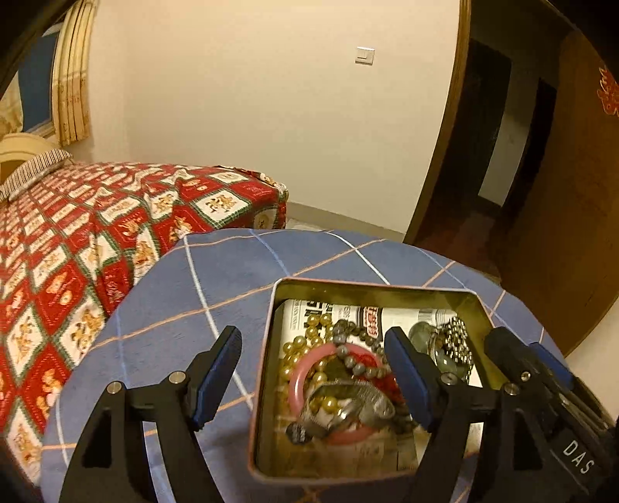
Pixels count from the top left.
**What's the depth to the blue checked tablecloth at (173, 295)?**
202 millimetres.

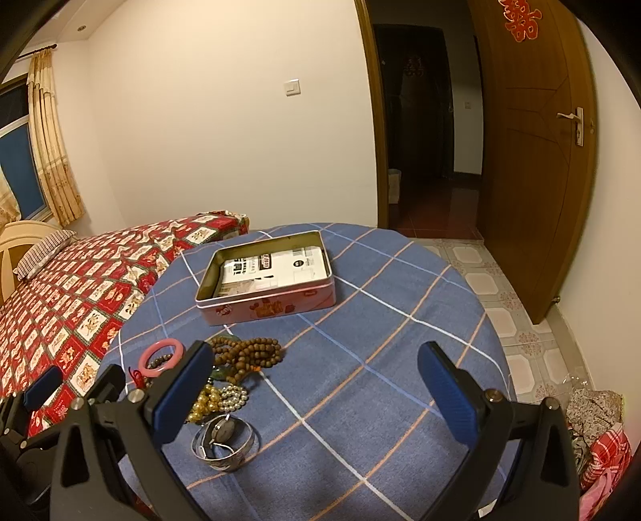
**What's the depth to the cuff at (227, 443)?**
193 millimetres.

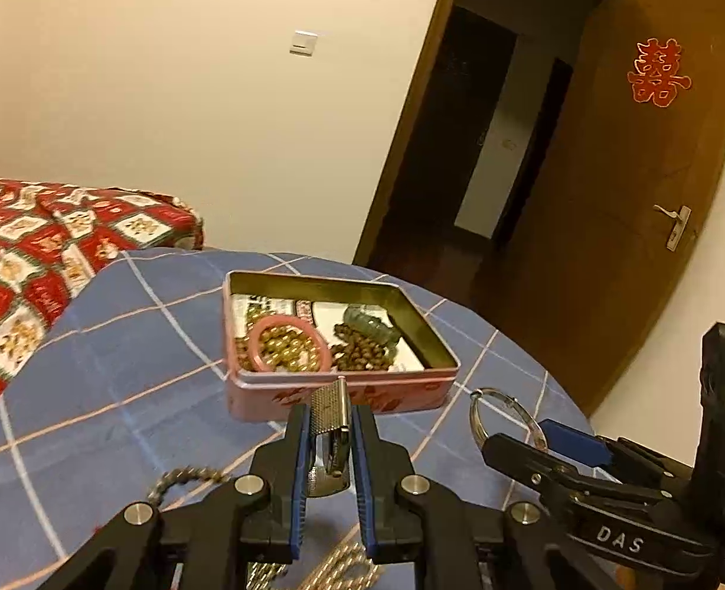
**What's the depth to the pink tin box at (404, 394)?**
295 millimetres.

